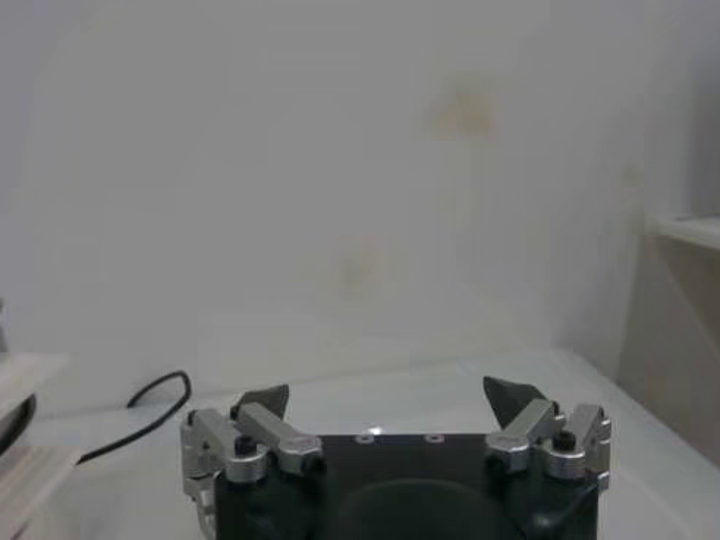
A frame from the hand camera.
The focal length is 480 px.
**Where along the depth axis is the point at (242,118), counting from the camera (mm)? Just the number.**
569

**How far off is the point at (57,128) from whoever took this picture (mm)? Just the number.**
559

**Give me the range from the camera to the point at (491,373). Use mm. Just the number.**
606

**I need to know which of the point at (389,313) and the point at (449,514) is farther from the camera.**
point at (389,313)

